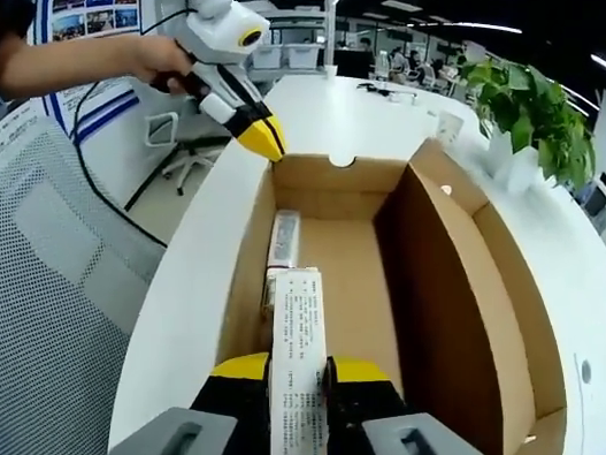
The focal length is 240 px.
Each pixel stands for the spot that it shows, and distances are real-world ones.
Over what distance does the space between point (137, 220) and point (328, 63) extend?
6.128 ft

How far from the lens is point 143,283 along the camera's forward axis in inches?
9.73

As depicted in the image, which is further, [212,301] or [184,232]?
[184,232]

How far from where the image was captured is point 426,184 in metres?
0.220

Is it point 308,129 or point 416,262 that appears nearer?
point 416,262

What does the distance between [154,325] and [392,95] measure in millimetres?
1053

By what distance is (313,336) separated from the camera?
111mm

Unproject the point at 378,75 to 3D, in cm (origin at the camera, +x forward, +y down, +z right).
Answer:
(93.0, -70.7, 35.1)

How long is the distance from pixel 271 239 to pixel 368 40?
258.25 inches

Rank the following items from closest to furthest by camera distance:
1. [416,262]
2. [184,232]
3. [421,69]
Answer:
[416,262] → [184,232] → [421,69]

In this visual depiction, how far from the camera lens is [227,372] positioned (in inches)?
3.25

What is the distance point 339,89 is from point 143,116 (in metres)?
1.519

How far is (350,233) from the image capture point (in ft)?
0.937

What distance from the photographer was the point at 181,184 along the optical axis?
1.643 metres

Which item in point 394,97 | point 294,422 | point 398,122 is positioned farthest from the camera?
point 394,97

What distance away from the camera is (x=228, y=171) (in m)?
0.396

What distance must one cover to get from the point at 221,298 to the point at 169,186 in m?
1.845

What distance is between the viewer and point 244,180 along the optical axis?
0.373 m

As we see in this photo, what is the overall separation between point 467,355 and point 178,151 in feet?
7.898

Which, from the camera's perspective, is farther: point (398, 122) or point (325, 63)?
point (325, 63)

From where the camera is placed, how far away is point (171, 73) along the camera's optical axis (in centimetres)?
18.0

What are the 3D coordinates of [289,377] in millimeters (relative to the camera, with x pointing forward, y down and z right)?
(95, 67, -6)

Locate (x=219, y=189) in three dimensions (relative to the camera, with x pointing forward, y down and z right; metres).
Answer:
(0.356, -0.059, -0.128)
